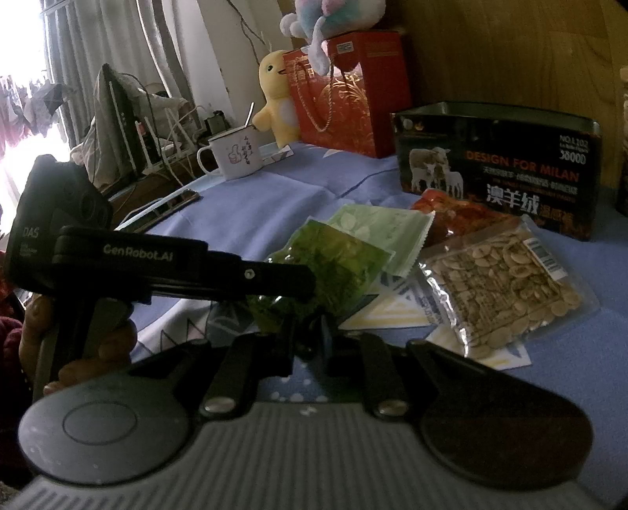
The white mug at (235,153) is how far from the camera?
48.2 cm

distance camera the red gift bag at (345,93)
39.1 cm

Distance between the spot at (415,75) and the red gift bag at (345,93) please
13.7 cm

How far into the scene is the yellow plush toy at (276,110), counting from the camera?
55.9 cm

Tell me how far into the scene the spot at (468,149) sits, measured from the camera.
20.7 cm

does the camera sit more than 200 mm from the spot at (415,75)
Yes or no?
Yes

